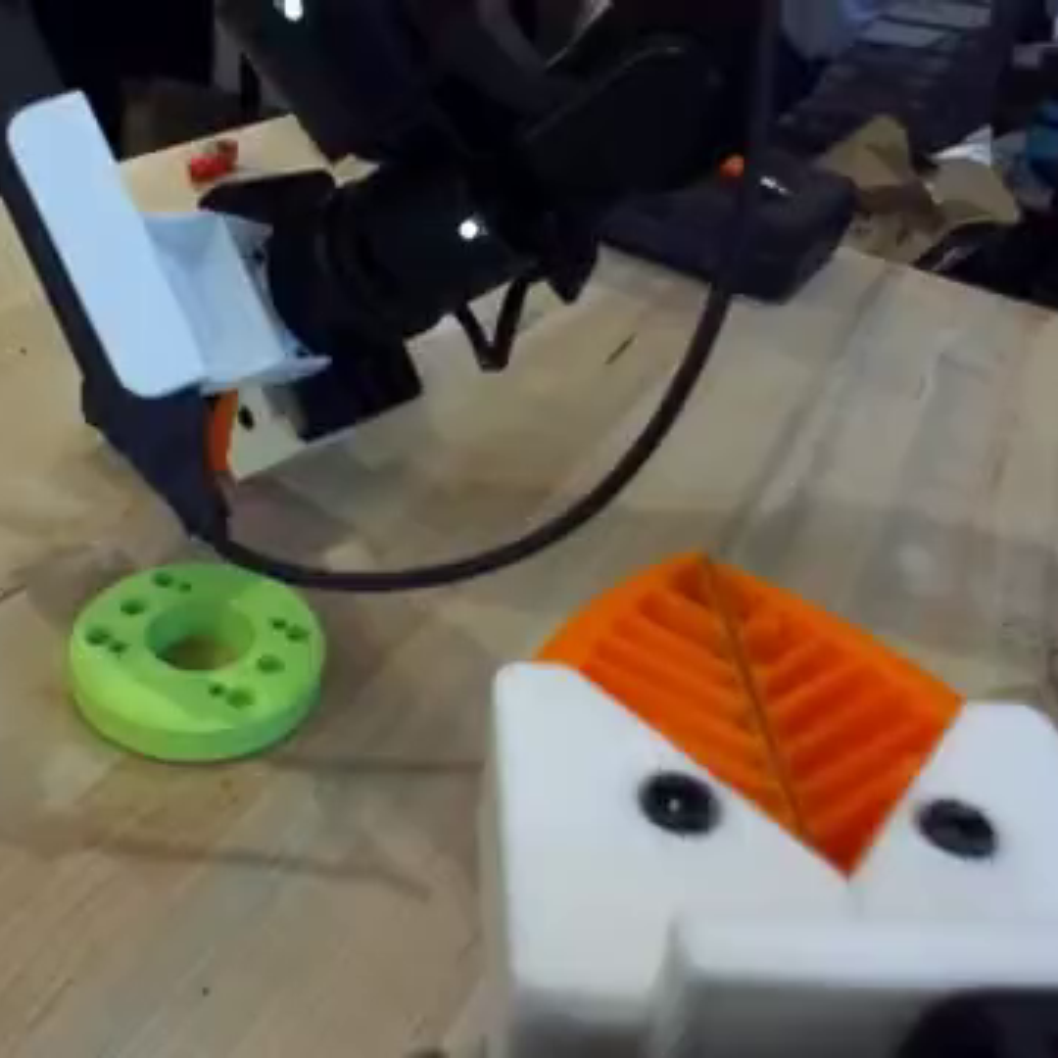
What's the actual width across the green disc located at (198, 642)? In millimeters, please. Roughly 85 millimetres.
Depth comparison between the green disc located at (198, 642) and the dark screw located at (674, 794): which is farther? That's the green disc.
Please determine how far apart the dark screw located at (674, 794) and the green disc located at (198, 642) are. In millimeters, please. That's roughly 308 millimetres.
